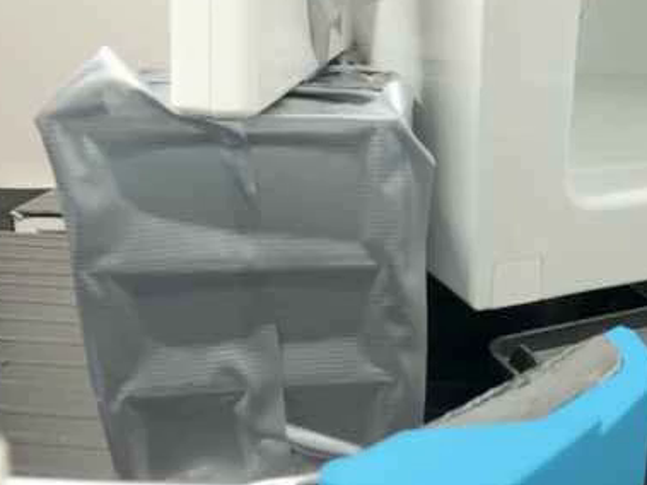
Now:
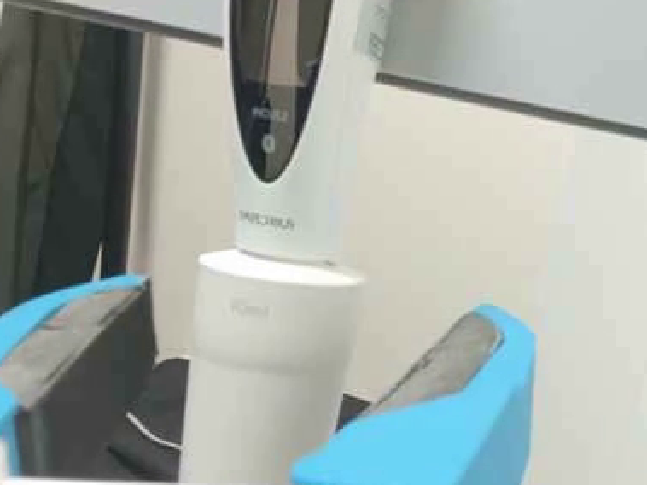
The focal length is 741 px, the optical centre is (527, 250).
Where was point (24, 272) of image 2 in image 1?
out of view
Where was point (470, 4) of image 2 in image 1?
out of view
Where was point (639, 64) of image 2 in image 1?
out of view
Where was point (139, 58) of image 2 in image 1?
out of view
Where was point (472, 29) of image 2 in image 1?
out of view
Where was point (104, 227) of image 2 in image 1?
out of view
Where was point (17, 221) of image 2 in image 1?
out of view
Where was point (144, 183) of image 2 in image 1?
out of view
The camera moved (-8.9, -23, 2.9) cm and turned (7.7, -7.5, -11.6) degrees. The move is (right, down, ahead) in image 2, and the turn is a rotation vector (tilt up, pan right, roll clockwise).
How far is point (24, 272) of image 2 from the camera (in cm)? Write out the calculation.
In image 1: out of view, so can't triangulate
Estimated depth ≈ 100.5 cm
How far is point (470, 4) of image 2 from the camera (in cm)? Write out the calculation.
In image 1: out of view, so can't triangulate
Estimated depth ≈ 18.2 cm
